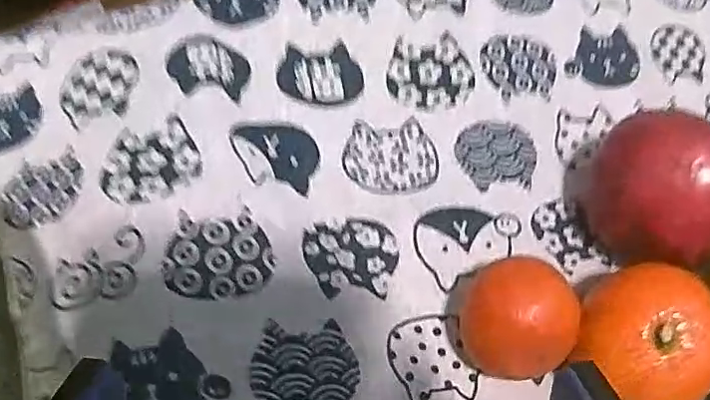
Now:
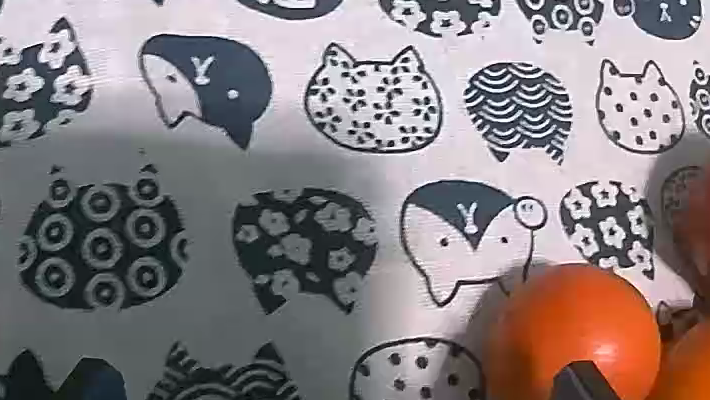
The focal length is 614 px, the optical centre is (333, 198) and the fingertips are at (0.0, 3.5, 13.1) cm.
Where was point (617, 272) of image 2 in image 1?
[577, 262]
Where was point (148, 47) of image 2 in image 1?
[234, 132]
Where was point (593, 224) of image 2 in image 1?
[558, 231]
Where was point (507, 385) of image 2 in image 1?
[482, 340]
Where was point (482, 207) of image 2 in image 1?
[471, 224]
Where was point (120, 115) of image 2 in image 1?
[223, 177]
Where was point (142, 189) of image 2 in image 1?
[242, 222]
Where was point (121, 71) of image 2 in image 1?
[219, 149]
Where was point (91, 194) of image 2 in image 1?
[209, 227]
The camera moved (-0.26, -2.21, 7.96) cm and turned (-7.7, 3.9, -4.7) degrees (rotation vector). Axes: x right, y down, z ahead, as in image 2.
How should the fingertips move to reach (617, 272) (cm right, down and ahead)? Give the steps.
In image 1: (577, 262)
Lens distortion: noticeable, but triangulation still works here
Without the rotation = (577, 262) rotated by (7.7, -3.9, 4.7) degrees = (526, 196)
Shift in x = 526 - 617 = -91 px
Pixels from centre = 526 - 333 = 193 px
Depth = (focal length * move right - pixels from centre * move ahead) / shift = (614 * (-0.26) - 193 * 7.96) / (-91) = (-159.64 - 1536.28) / (-91) = -1695.92 / (-91) = 18.6 cm
Right of the camera ~ 9.3 cm
Down from the camera ~ 2.4 cm
From the fingertips = (right, down, depth) - fingertips = (9.3, 2.4, 18.6) - (0.0, 3.5, 13.1) = (9.3, -1.1, 5.5) cm
Is that point where the fingertips would close? no
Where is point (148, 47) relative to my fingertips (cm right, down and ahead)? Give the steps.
In image 1: (234, 132)
Lens distortion: too large to triangulate
Depth by eye ~ 15.7 cm
Right of the camera ~ -5.0 cm
Down from the camera ~ -4.1 cm
From the fingertips = (right, down, depth) - fingertips = (-5.0, -4.1, 15.7) - (0.0, 3.5, 13.1) = (-5.0, -7.6, 2.6) cm
Is that point where the fingertips would close? no
